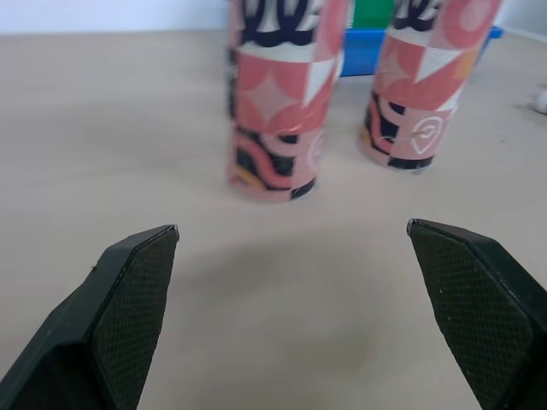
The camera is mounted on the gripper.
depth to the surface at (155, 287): 8 centimeters.
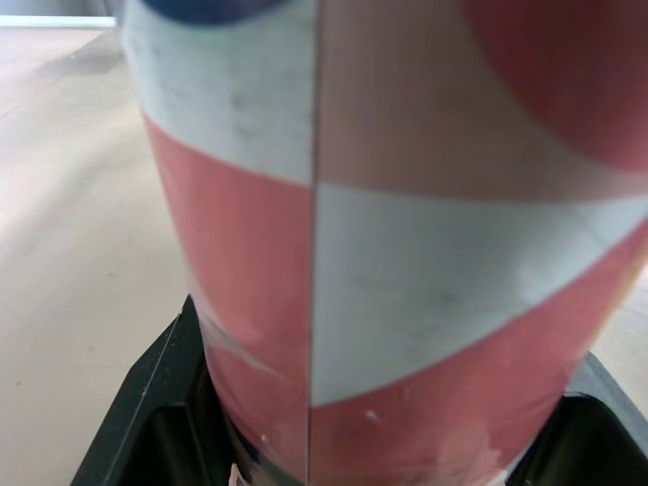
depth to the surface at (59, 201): 21 centimeters.
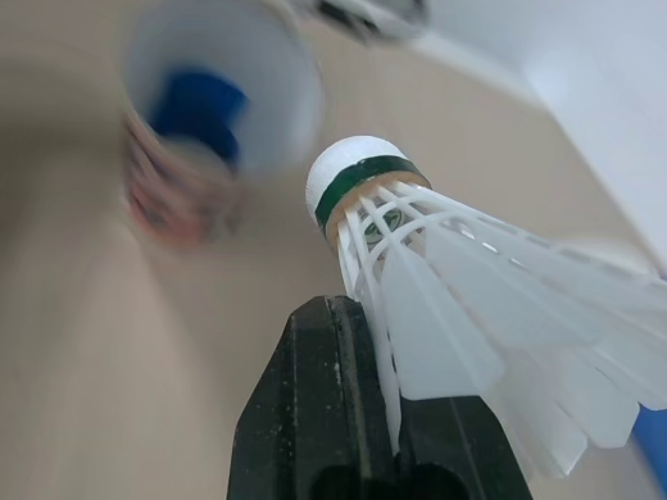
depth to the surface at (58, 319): 22 centimeters.
